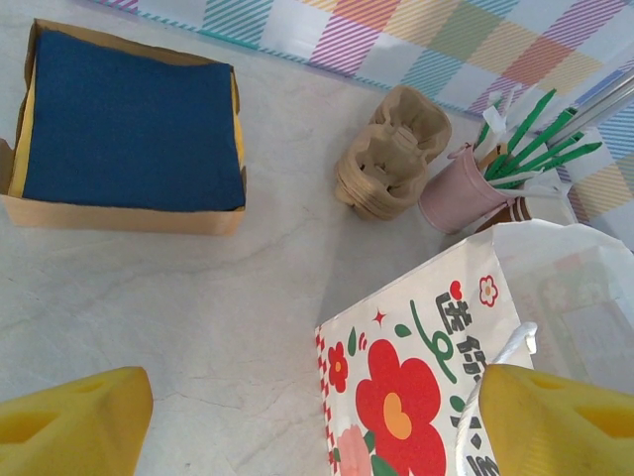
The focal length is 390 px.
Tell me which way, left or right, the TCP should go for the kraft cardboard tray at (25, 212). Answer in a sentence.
Relative to the gripper, the kraft cardboard tray at (25, 212) is on the left.
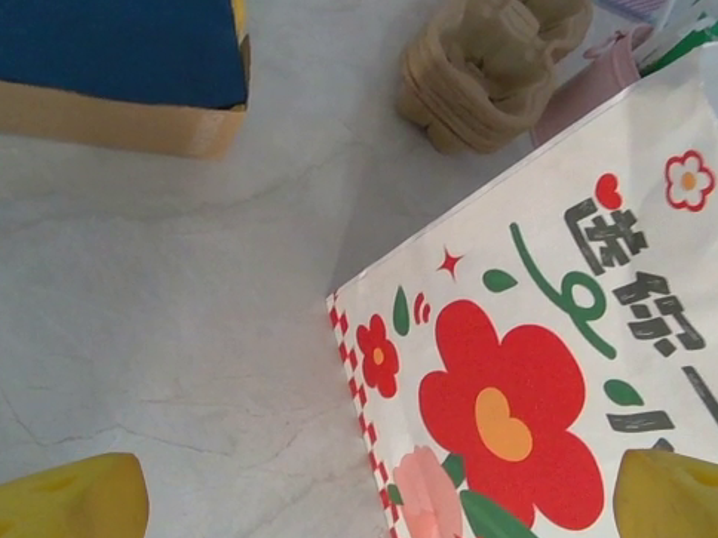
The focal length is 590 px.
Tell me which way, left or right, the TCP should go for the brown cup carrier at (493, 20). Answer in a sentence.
Relative to the gripper, the brown cup carrier at (493, 20) is on the right.
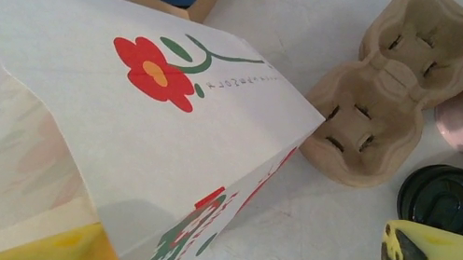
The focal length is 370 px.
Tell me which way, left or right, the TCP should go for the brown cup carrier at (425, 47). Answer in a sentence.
Relative to the gripper, the brown cup carrier at (425, 47) is on the right.
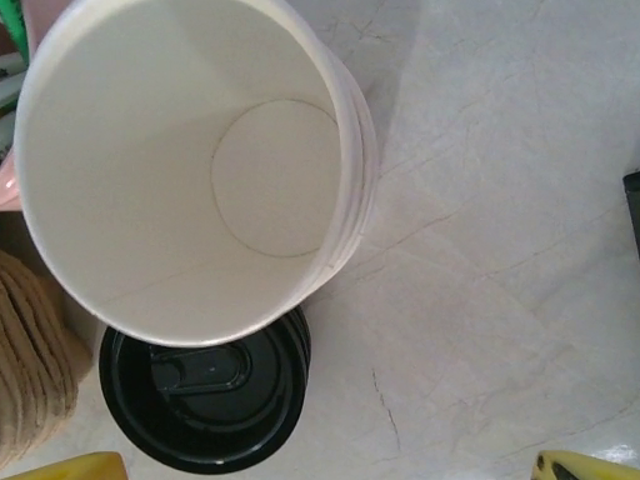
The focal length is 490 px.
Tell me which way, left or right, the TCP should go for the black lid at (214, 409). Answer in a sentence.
Relative to the gripper, the black lid at (214, 409) is on the left.
